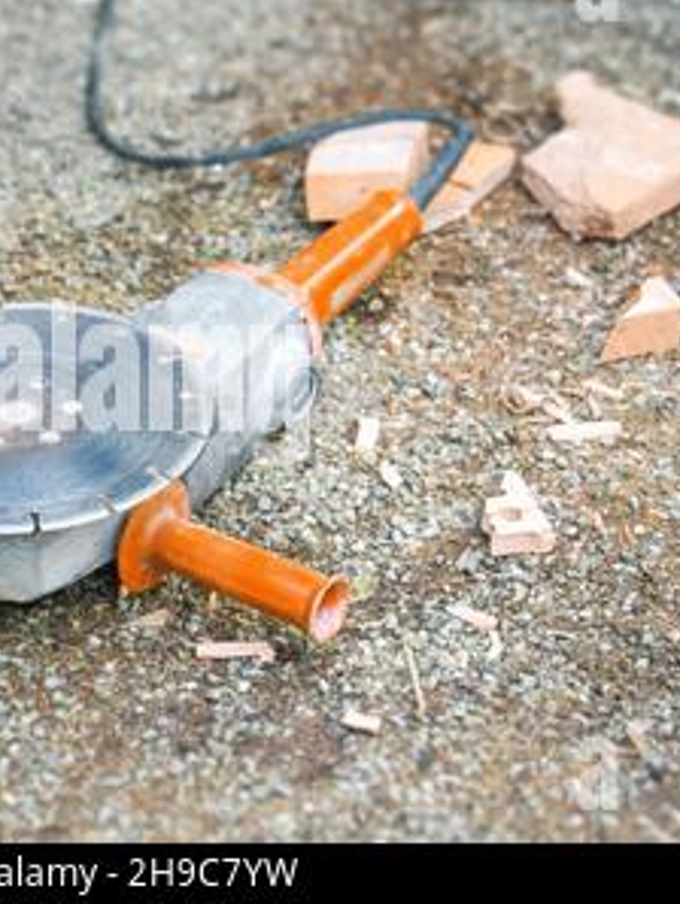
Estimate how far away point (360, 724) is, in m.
2.298
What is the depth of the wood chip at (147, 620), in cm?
249.4
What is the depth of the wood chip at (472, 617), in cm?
247.3
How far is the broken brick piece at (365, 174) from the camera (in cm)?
322.3
